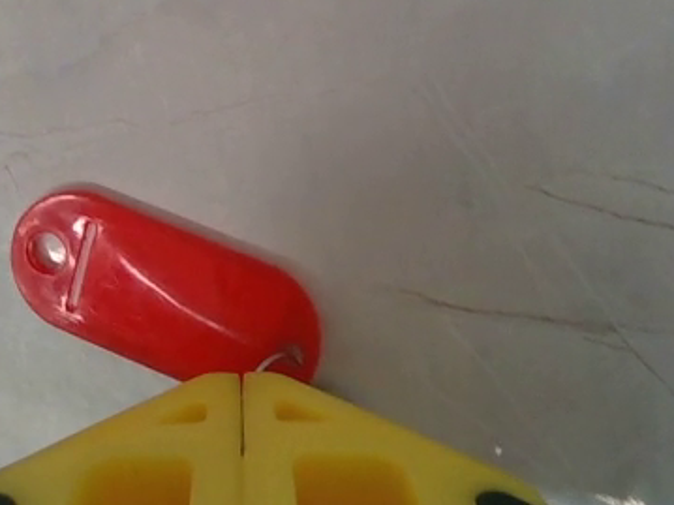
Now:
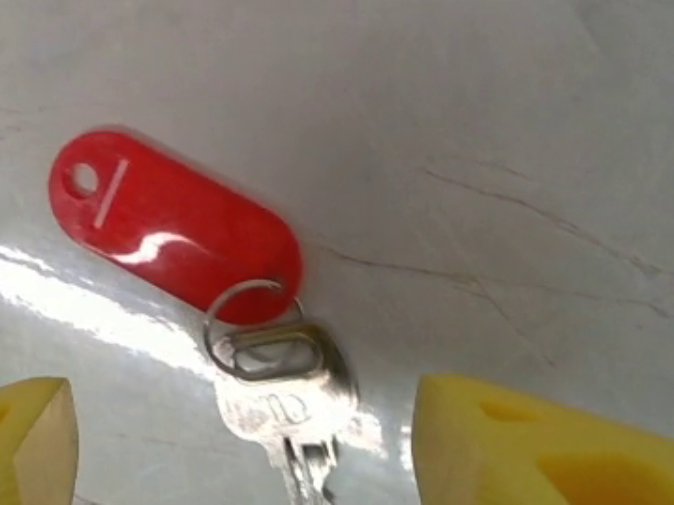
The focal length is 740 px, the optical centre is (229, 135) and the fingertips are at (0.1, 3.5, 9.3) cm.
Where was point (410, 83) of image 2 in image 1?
[517, 78]
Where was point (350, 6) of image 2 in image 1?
out of view
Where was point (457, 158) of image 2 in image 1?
[584, 173]
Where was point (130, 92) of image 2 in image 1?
[157, 105]
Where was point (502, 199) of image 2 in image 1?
[647, 225]
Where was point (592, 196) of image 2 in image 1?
out of view
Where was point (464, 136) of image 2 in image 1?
[593, 144]
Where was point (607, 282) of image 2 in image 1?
out of view
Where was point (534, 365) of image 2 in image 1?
out of view
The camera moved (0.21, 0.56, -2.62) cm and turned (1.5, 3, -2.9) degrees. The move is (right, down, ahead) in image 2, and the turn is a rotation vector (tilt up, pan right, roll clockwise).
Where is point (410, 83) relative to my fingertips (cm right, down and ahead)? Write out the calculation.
In image 1: (517, 78)
Lens distortion: small
Corrected for the turn = (517, 78) rotated by (-1.5, -3, 2.9) degrees = (475, 112)
Shift in x = 475 - 410 = 65 px
Pixels from centre = 475 - 229 = 246 px
Depth = (focal length * move right - pixels from centre * move ahead) / shift = (740 * 0.21 - 246 * (-2.62)) / 65 = (155.4 - (-644.52)) / 65 = 799.92 / 65 = 12.3 cm
Right of the camera = (x - centre x) * depth / focal length = (410 - 229) * 12.3 / 740 = 3.0 cm
Down from the camera = (y - centre y) * depth / focal length = (83 - 135) * 12.3 / 740 = -0.9 cm
From the fingertips = (right, down, depth) - fingertips = (3.0, -0.9, 12.3) - (0.1, 3.5, 9.3) = (2.9, -4.4, 3.0) cm
Would the fingertips close on that exact spot? no
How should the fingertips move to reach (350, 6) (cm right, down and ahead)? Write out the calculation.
In image 1: out of view, so can't triangulate
Depth: about 12.1 cm
Right of the camera = (x - centre x) * depth / focal length = (350 - 229) * 12.1 / 740 = 2.0 cm
Down from the camera = (y - centre y) * depth / focal length = (6 - 135) * 12.1 / 740 = -2.1 cm
From the fingertips = (right, down, depth) - fingertips = (2.0, -2.1, 12.1) - (0.1, 3.5, 9.3) = (1.9, -5.6, 2.8) cm
Would the fingertips close on that exact spot? no
